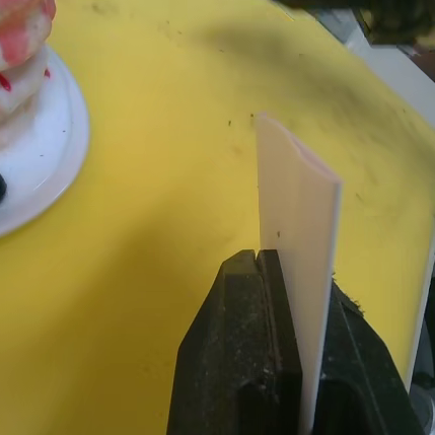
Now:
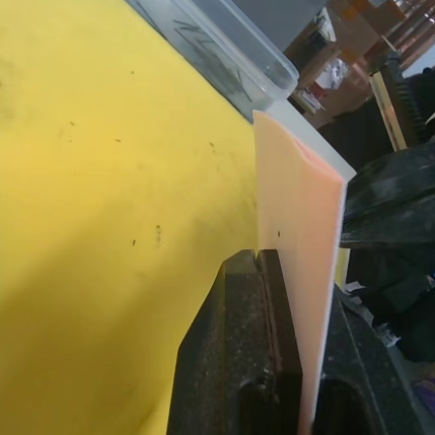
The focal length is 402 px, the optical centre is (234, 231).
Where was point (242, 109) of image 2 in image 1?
[331, 30]
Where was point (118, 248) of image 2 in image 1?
[214, 128]
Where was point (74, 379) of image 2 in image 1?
[180, 218]
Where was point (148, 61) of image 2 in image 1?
out of view
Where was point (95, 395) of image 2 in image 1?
[199, 235]
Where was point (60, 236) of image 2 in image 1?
[163, 110]
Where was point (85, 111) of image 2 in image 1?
[180, 16]
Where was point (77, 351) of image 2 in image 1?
[182, 198]
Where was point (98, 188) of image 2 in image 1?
[195, 78]
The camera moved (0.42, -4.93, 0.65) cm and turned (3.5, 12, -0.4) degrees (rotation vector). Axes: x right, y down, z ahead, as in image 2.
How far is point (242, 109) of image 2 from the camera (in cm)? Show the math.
In image 1: (331, 30)
Lens distortion: small
Corrected for the turn = (331, 30) rotated by (-3.5, -12, 0.4) degrees = (245, 65)
Disparity in y = 65 - 109 = -44 px
Pixels from centre = 65 - 231 = -166 px
Depth = (focal length * move down - pixels from centre * move ahead) / disparity = (402 * (-4.93) - (-166) * 0.65) / (-44) = (-1981.86 - (-107.9)) / (-44) = -1873.96 / (-44) = 42.6 cm
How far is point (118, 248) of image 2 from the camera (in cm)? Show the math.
In image 1: (214, 128)
Lens distortion: small
Corrected for the turn = (214, 128) rotated by (-3.5, -12, 0.4) degrees = (129, 151)
Disparity in y = 151 - 248 = -97 px
Pixels from centre = 151 - 231 = -80 px
Depth = (focal length * move down - pixels from centre * move ahead) / disparity = (402 * (-4.93) - (-80) * 0.65) / (-97) = (-1981.86 - (-52)) / (-97) = -1929.86 / (-97) = 19.9 cm
